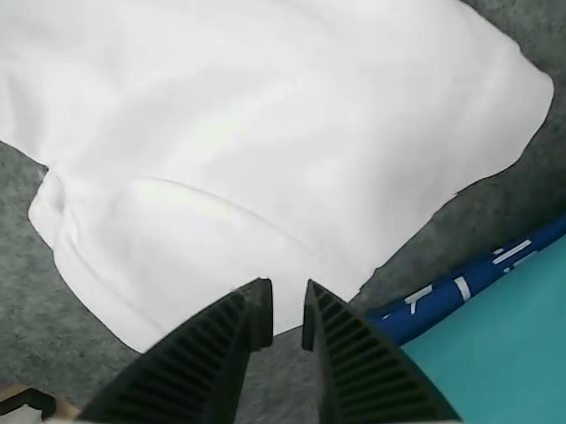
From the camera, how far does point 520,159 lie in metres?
0.206

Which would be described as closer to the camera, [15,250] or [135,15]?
[135,15]

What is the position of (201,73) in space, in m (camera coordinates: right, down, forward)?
(-0.034, -0.058, 0.191)

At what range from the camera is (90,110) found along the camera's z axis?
0.643ft

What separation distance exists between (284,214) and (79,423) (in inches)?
5.77

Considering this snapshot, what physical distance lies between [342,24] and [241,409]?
0.671 ft

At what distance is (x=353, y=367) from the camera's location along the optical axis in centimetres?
9.3

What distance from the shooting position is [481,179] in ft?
0.684

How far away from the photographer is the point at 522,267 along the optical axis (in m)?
0.197

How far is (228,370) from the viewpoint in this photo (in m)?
0.098

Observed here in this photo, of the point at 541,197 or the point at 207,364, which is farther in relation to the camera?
the point at 541,197

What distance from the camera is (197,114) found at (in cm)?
19.7

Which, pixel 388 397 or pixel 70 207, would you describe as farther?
pixel 70 207

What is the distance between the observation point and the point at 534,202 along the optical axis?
0.697ft

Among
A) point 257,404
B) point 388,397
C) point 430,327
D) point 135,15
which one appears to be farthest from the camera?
point 257,404

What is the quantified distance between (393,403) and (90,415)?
0.054 metres

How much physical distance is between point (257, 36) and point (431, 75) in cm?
7.6

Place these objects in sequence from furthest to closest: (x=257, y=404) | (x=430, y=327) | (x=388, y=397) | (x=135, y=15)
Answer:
1. (x=257, y=404)
2. (x=430, y=327)
3. (x=135, y=15)
4. (x=388, y=397)

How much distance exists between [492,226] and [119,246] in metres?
0.180

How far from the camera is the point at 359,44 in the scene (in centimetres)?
18.9

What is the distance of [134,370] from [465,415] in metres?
0.176

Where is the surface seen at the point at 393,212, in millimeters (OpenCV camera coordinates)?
(53, 0, 213)

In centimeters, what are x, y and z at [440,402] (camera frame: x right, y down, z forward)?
(2.9, 3.6, 8.2)
